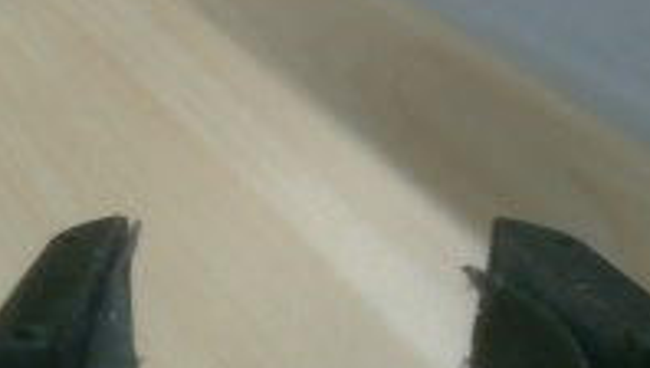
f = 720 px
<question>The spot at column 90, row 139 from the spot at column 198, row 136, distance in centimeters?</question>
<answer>4 centimetres</answer>
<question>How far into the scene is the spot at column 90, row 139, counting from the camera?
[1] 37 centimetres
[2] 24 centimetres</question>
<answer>[2] 24 centimetres</answer>
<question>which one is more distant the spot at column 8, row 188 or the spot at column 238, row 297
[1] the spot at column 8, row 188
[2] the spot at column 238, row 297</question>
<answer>[1] the spot at column 8, row 188</answer>
